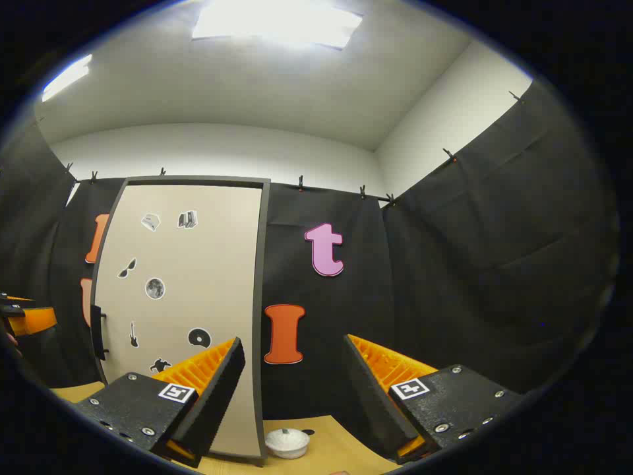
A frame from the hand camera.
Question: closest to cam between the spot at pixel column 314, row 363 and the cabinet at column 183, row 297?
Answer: The cabinet at column 183, row 297

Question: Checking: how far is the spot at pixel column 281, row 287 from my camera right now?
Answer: ~84.0cm

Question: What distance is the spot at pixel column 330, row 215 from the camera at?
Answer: ~106.4cm

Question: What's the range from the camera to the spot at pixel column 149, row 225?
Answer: ~35.5cm

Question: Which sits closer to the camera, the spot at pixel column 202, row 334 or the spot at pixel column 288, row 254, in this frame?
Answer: The spot at pixel column 202, row 334

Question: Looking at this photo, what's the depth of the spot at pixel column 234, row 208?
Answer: ~43.3cm

